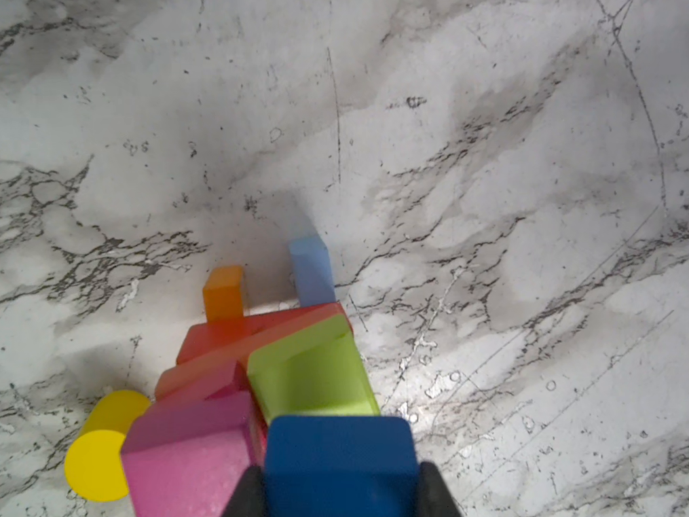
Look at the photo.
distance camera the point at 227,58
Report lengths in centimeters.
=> 18.5 cm.
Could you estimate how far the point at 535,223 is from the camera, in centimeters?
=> 22.5 cm.
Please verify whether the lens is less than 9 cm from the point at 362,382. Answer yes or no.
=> No.
